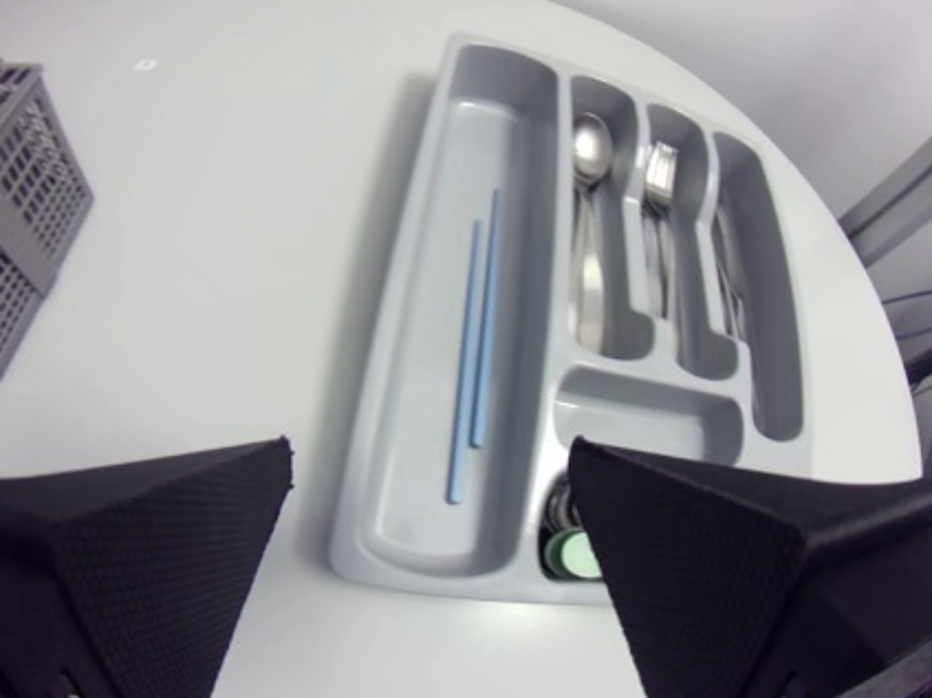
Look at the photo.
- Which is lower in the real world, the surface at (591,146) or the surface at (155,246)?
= surface at (155,246)
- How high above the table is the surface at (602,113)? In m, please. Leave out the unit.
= 0.033
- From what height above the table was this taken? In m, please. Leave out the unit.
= 0.258
